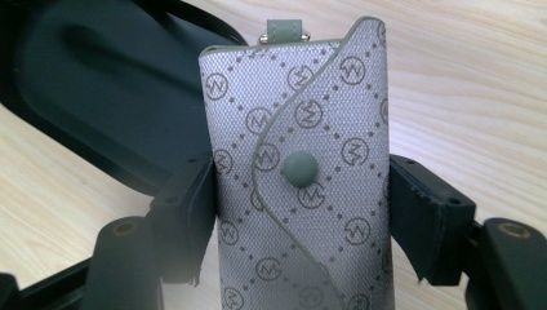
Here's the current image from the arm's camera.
Input: Tell me how far it is between the grey pouch at (299, 175) and the spot at (248, 122).
Output: Best guess: 0.8 inches.
Input: Report the depth value at the grey pouch at (299, 175).
Output: The depth is 3.2 inches.
Input: what depth is the spot at (248, 122) at
Output: Estimated at 3.2 inches.
Input: What's the z-distance of the spot at (200, 44) from the camera?
Output: Estimated at 9.7 inches.
